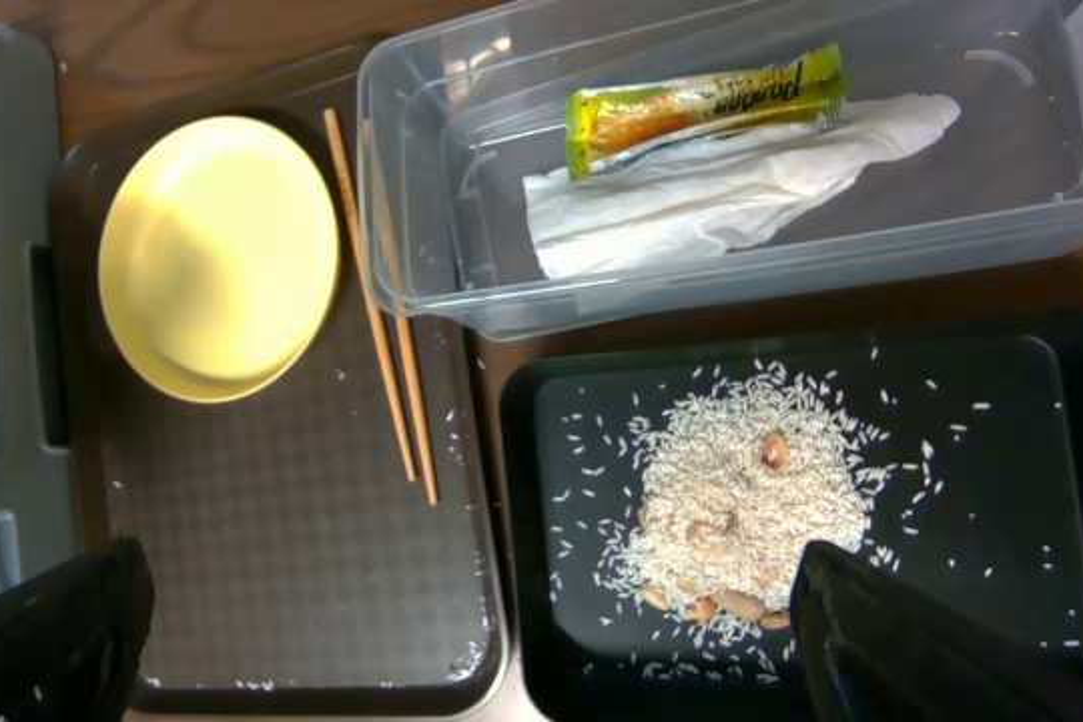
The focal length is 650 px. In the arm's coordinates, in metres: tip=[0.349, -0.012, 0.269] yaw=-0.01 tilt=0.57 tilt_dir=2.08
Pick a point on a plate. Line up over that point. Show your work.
Plate: pixel (221, 243)
Going straight down, the gripper lands at: (618, 451)
Gap right in the picture ≈ -0.259 m
Gap up in the picture ≈ 0.132 m
Picture right, in the arm's axes = (cos(yaw), sin(yaw)) = (cos(-0.01), sin(-0.01)) = (1.000, -0.010)
Picture up, in the arm's axes = (-sin(yaw), cos(yaw)) = (0.010, 1.000)
Move = gap right × picture right + gap up × picture up = -0.259 × (1.000, -0.010) + 0.132 × (0.010, 1.000) = (-0.258, 0.135) m
New position = tip + move = (0.349, -0.012) + (-0.258, 0.135) = (0.091, 0.123) m
Length of the move = √((-0.258)² + 0.135²) = 0.291 m
Lined up already (within 0.02 m)? 0.291 ≥ 0.02, so no
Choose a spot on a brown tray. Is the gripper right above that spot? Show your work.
Brown tray: pixel (329, 582)
Going straight down, the gripper lands at: (618, 451)
Gap right in the picture ≈ -0.176 m
Gap up in the picture ≈ -0.087 m
Picture right, in the arm's axes = (cos(yaw), sin(yaw)) = (cos(-0.01), sin(-0.01)) = (1.000, -0.010)
Picture up, in the arm's axes = (-sin(yaw), cos(yaw)) = (0.010, 1.000)
Move = gap right × picture right + gap up × picture up = -0.176 × (1.000, -0.010) + (-0.087) × (0.010, 1.000) = (-0.177, -0.085) m
New position = tip + move = (0.349, -0.012) + (-0.177, -0.085) = (0.172, -0.097) m
Length of the move = √((-0.177)² + (-0.085)²) = 0.196 m
Lined up (within 0.02 m)? 0.196 ≥ 0.02, so no
